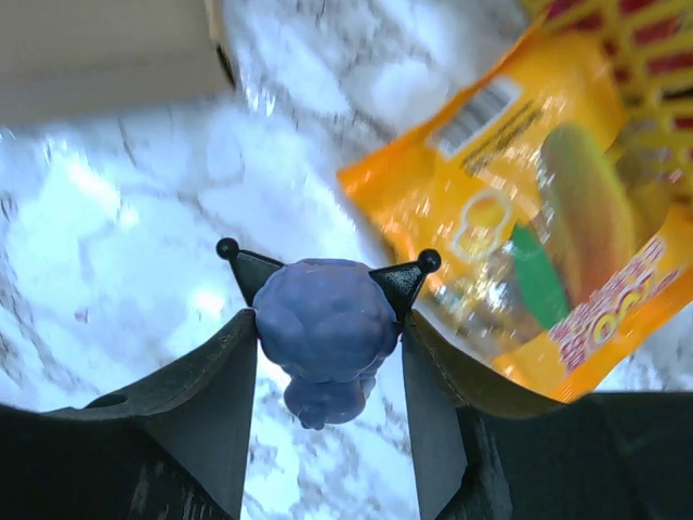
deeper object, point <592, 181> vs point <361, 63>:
point <361, 63>
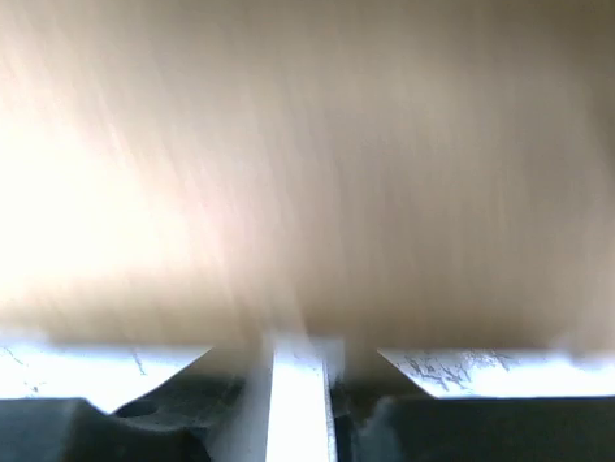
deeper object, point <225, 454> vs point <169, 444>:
point <225, 454>
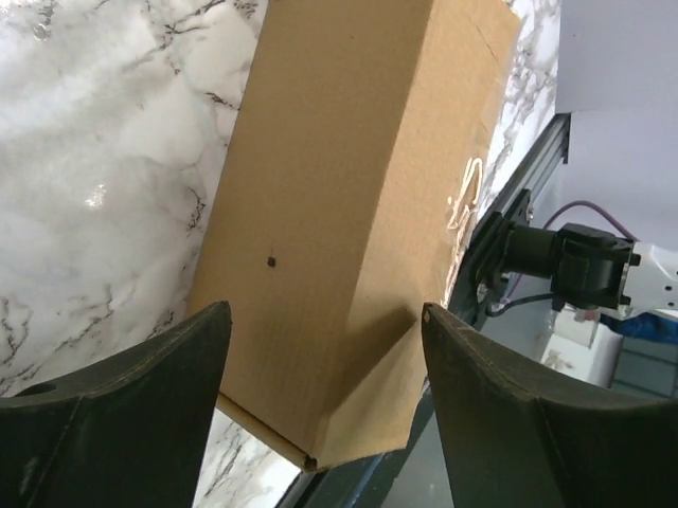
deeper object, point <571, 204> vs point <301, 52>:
point <571, 204>
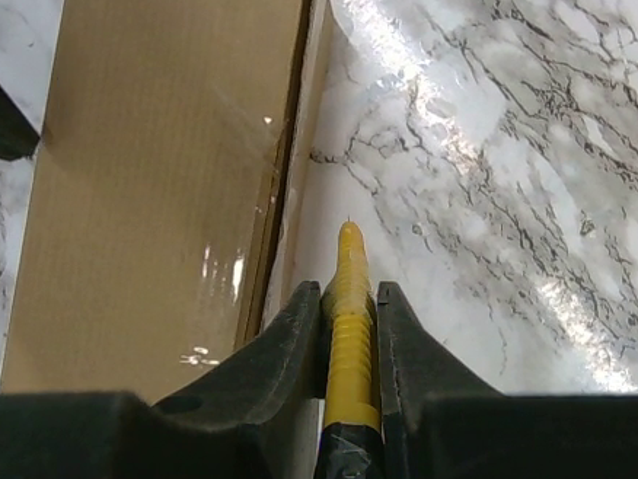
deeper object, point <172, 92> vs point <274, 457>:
point <172, 92>
